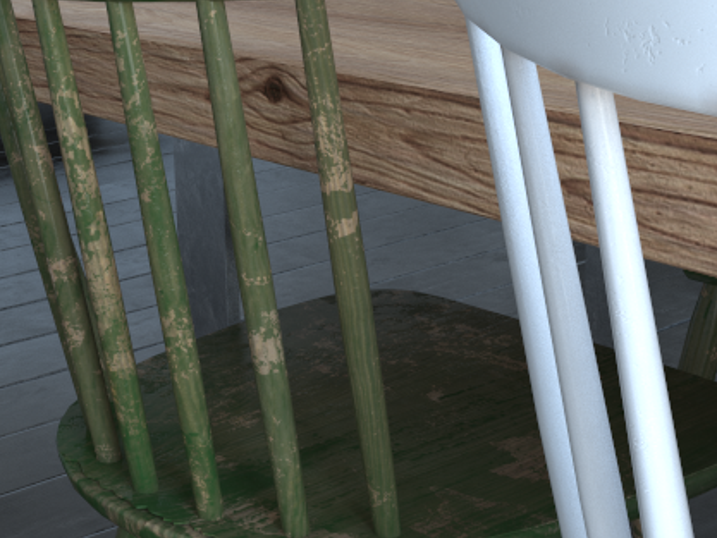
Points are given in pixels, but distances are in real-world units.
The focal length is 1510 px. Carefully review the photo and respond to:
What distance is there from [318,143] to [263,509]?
274mm

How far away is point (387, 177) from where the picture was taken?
816 mm

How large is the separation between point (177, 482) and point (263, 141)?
0.23 metres

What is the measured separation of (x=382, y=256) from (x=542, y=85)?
7.28 feet

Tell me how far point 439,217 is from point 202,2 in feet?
8.28

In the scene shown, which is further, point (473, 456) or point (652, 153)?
point (473, 456)

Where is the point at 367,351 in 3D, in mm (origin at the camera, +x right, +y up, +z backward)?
(4, -44, -832)

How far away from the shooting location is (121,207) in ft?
11.2

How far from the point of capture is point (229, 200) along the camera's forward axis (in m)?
0.81

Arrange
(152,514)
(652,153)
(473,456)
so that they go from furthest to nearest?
(473,456) → (152,514) → (652,153)

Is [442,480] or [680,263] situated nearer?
[680,263]

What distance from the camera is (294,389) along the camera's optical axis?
113 cm

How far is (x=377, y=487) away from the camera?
881 millimetres

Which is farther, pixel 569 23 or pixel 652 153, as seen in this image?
pixel 652 153

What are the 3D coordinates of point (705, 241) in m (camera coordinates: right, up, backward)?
(0.15, 0.01, -0.67)

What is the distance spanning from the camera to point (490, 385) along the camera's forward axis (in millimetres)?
1130

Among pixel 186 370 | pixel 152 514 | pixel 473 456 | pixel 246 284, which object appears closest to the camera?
pixel 246 284

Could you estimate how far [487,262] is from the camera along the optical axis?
9.67 ft

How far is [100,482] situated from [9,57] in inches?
10.9

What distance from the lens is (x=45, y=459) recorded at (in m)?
2.09

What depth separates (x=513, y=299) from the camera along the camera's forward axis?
2726 millimetres

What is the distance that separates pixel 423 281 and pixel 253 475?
6.13 ft

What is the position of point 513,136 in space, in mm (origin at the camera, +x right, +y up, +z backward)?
(68, 58, -667)
